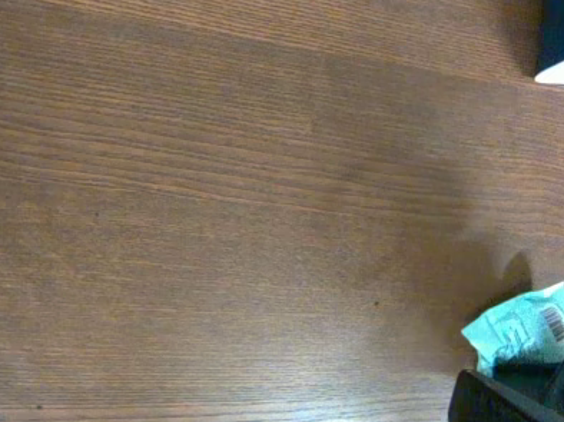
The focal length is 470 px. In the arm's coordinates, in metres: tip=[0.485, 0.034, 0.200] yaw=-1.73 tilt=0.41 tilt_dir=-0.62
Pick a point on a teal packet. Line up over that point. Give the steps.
Teal packet: pixel (524, 332)
Spot straight below the gripper: (161, 258)
Error right in the image ≈ 0.257 m
Error up in the image ≈ -0.055 m
Image right, in the arm's axes = (cos(yaw), sin(yaw)) = (cos(-1.73), sin(-1.73)) = (-0.159, -0.987)
Image up, in the arm's axes = (-sin(yaw), cos(yaw)) = (0.987, -0.159)
Move = error right × image right + error up × image up = 0.257 × (-0.159, -0.987) + (-0.055) × (0.987, -0.159) = (-0.095, -0.245) m
Target = tip + move = (0.485, 0.034) + (-0.095, -0.245) = (0.390, -0.211) m
Length of the move = √((-0.095)² + (-0.245)²) = 0.263 m
Lined up already (within 0.02 m)? 0.263 ≥ 0.02, so no
